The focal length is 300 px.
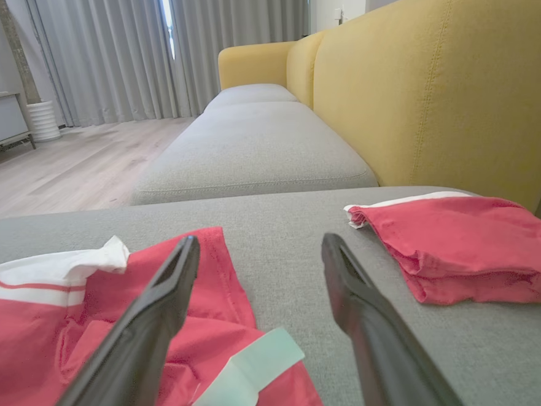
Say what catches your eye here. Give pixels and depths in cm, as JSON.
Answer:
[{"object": "yellow backrest", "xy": [446, 85], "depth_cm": 52.3}]

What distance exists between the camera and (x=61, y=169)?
199.9 centimetres

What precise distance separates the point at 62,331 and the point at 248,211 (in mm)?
254

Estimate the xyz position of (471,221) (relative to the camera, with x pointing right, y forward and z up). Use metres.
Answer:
(0.185, 0.283, -0.017)

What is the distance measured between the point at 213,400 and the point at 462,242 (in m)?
0.230

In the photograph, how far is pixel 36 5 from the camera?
121.15 inches

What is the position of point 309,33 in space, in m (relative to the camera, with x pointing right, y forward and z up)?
(0.405, 3.239, 1.758)

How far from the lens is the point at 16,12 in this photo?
9.337ft

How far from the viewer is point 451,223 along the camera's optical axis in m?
0.279

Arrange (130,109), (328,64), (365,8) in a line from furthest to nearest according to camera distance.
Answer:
(130,109), (365,8), (328,64)

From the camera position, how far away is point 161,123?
328.2 centimetres

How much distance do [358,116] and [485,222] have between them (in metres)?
0.601

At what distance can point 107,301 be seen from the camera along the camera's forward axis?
21.9 centimetres

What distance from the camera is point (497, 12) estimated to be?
1.591 feet

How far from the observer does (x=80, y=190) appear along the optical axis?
1.594 m

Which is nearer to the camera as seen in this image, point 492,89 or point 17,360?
point 17,360

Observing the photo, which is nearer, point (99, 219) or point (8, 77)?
point (99, 219)

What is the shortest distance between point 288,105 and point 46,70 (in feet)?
11.226
